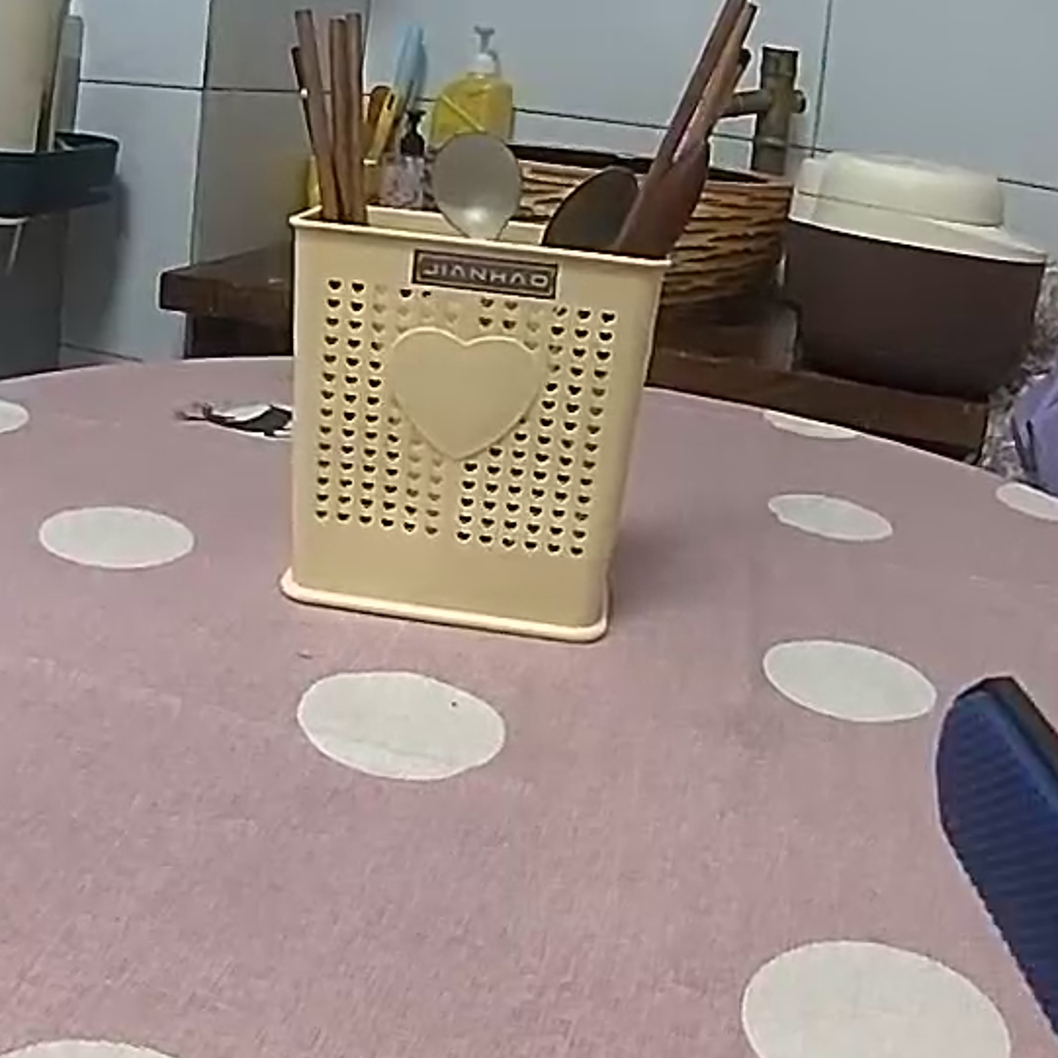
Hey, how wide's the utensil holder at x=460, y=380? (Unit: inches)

5.2 inches

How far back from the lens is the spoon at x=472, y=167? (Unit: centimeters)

47.5 centimeters

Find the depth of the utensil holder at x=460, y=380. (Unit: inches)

17.9 inches

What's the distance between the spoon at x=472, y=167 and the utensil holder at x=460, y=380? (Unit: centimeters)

8.7 centimeters

